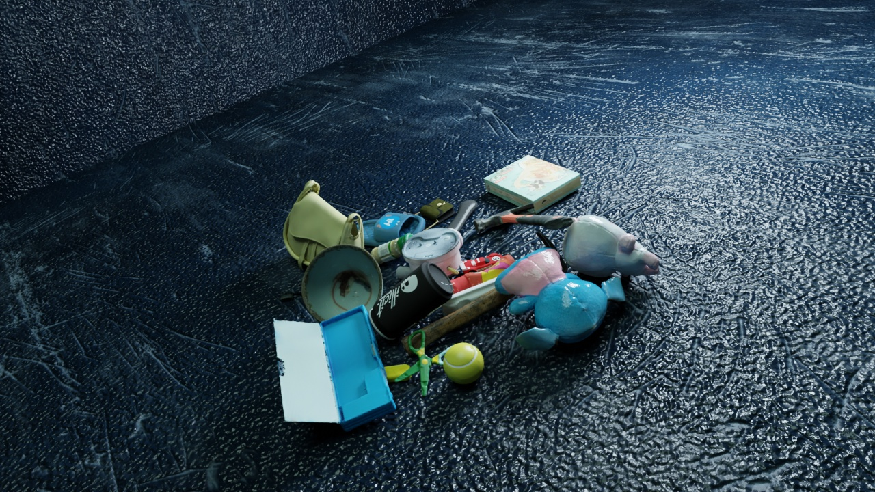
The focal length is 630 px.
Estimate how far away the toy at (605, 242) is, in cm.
112.4
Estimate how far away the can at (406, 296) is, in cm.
112.5
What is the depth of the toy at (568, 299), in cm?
105.8
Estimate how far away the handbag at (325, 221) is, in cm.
140.0
